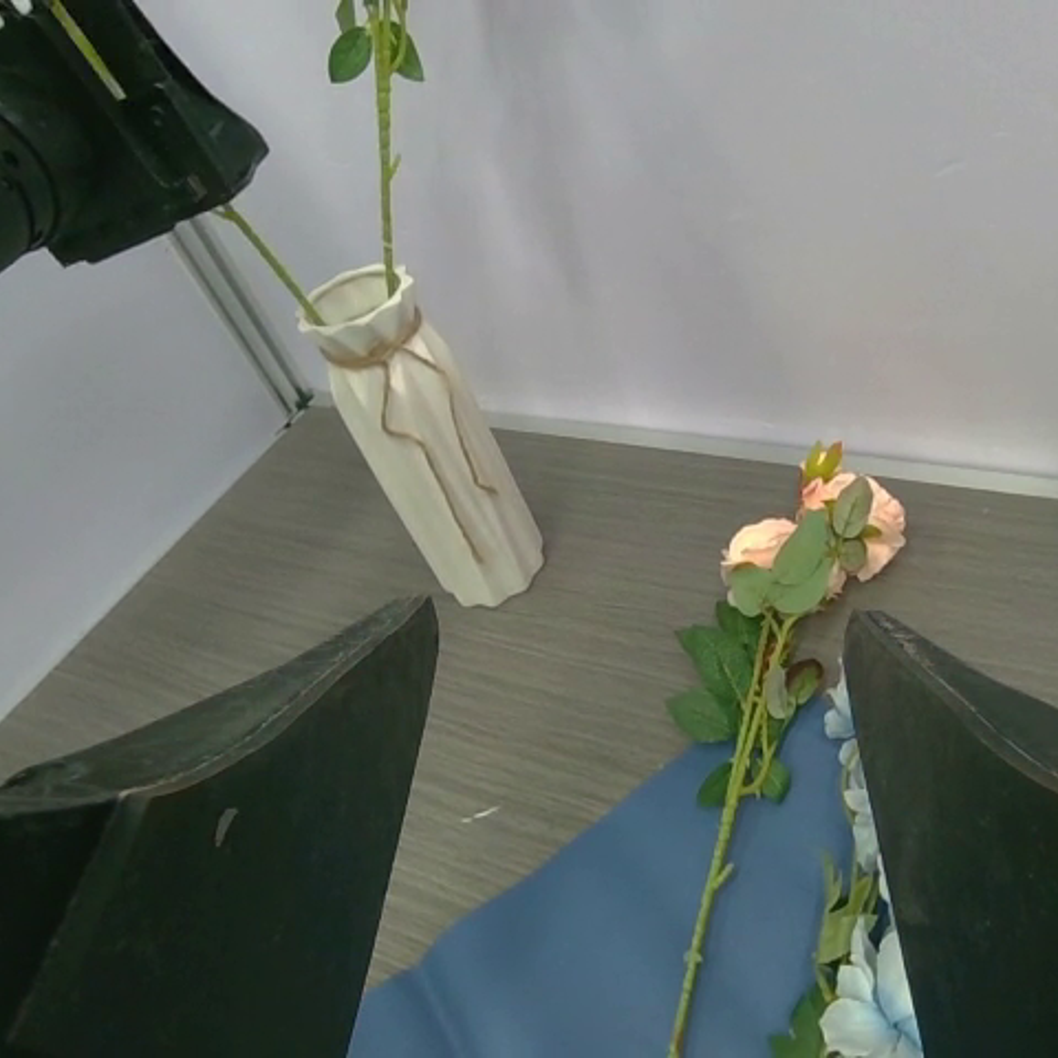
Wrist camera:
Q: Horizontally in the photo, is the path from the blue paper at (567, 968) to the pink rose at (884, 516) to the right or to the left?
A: Right
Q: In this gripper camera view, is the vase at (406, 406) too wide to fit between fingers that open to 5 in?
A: No
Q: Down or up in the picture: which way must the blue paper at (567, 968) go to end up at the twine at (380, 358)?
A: Up
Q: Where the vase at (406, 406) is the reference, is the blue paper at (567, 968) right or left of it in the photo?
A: Right
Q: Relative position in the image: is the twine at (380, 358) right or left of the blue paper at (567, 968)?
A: Left
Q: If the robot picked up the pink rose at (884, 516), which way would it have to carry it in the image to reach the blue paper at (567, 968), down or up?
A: Down
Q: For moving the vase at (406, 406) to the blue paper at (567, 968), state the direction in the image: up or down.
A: Down
